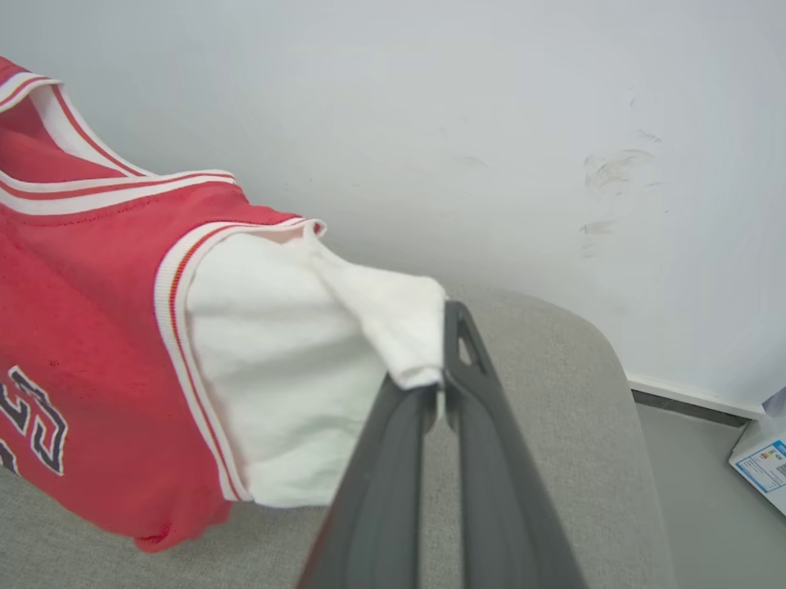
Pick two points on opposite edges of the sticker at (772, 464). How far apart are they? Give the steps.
Physical size ≈ 7.5 cm
Edges: (763, 447), (783, 485)
Apparent size = √((783 − 763)² + (485 − 447)²) = 43 px
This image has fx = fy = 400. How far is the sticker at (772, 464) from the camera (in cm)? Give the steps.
Depth = focal length × physical size / apparent size = 400 × 7.5 / 43 = 69.8 cm
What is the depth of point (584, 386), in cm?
39.6
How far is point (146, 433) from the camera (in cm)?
17.8
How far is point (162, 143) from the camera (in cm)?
59.8
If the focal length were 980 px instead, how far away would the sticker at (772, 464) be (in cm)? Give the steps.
Depth = focal length × physical size / apparent size = 980 × 7.5 / 43 = 170.9 cm
